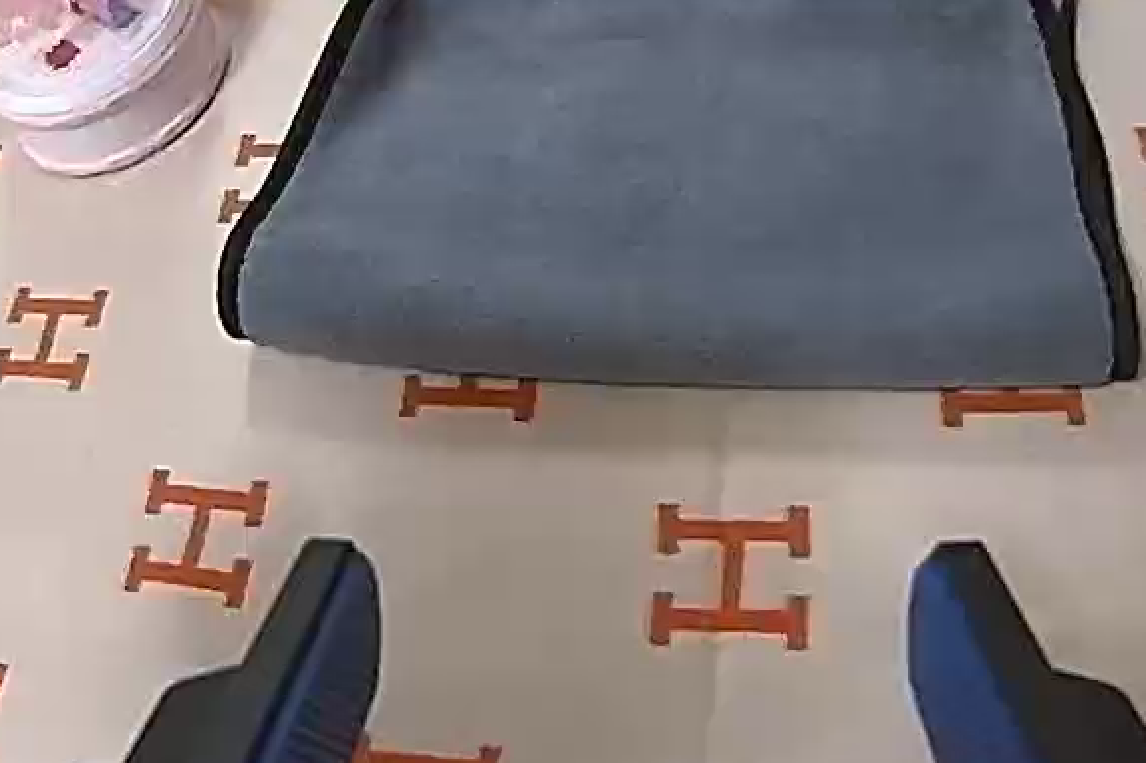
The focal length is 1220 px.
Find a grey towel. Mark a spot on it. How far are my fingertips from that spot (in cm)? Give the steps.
Where the fingertips would meet: pixel (652, 584), depth ≈ 12.9 cm
Grey towel: pixel (686, 177), depth ≈ 42.2 cm
Forward = object depth - fingertip depth = 42.2 - 12.9 = 29.3 cm
Right of the fingertips ≈ 1.4 cm
Down from the fingertips ≈ -6.1 cm
Distance = √(forward² + right² + down²) = √(29.3² + 1.4² + (-6.1)²) = 30.0 cm
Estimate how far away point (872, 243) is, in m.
0.389
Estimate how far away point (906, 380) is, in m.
0.363
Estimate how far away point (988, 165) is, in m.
0.403
